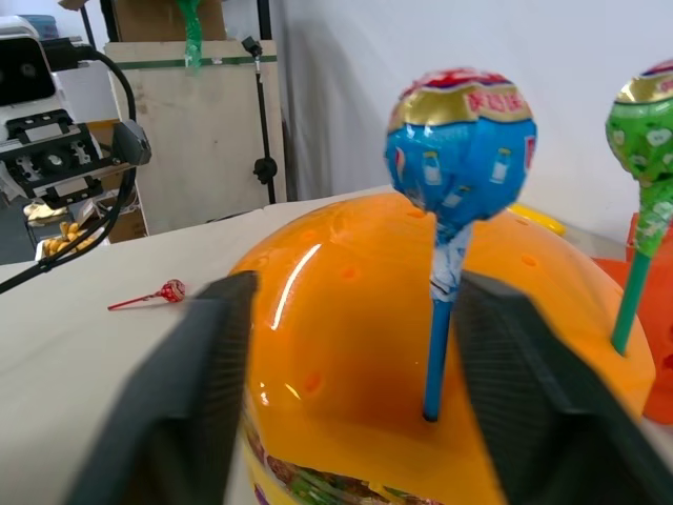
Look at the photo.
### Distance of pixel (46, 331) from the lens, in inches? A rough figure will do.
16 in

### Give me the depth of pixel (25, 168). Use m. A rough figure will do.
0.23 m

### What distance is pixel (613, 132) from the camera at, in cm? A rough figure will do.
10 cm

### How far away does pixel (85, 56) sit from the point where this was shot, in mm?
259 mm

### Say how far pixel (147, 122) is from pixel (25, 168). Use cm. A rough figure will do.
76 cm

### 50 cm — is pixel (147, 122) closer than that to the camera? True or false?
false

